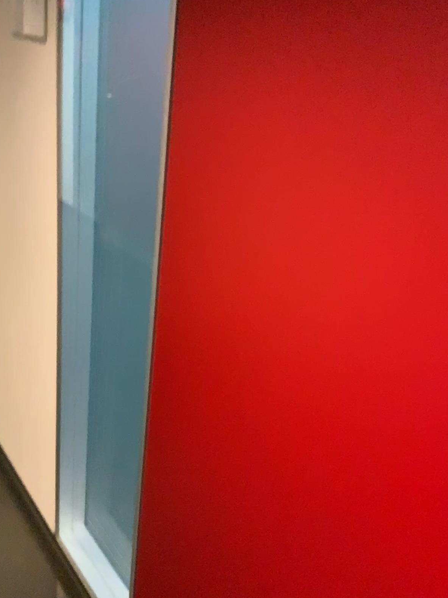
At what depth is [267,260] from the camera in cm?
88

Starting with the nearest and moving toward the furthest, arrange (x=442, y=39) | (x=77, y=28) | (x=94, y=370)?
1. (x=442, y=39)
2. (x=77, y=28)
3. (x=94, y=370)

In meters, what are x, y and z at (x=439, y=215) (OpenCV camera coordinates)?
(0.23, -0.09, 0.64)

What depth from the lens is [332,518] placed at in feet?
2.80

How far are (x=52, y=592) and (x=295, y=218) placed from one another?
4.93 feet

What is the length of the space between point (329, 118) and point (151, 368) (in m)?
0.64

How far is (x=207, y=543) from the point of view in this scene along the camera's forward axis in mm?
1148

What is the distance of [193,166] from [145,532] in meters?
0.83

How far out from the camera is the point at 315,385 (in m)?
0.84

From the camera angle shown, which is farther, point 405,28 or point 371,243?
point 371,243

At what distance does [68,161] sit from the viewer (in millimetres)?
1426

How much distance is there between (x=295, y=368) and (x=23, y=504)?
5.27ft

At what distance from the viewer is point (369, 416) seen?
2.51ft

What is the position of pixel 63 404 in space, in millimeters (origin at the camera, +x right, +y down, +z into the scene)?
(-447, 295, 1702)

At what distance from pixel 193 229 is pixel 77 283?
641 millimetres

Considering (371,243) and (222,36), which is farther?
(222,36)

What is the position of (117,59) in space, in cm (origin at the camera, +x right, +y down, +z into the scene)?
(-24, -54, 135)

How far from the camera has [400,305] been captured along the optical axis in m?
0.70

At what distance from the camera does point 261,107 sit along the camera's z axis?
83 centimetres

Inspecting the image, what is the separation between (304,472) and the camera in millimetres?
887

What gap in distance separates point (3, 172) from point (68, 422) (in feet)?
2.43

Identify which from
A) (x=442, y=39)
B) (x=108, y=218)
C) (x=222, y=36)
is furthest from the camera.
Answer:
(x=108, y=218)
